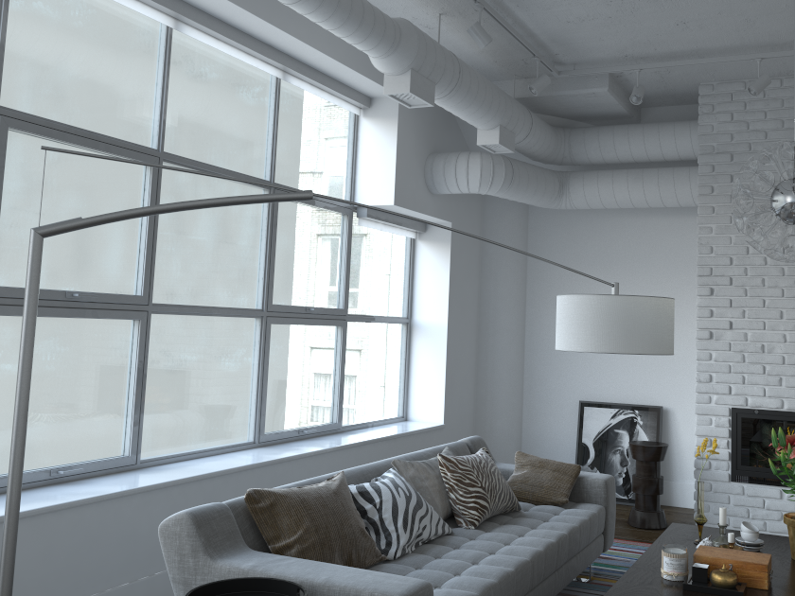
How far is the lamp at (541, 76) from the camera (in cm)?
559.9
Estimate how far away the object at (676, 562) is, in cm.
324.4
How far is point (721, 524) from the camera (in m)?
3.73
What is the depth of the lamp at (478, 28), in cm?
469.9
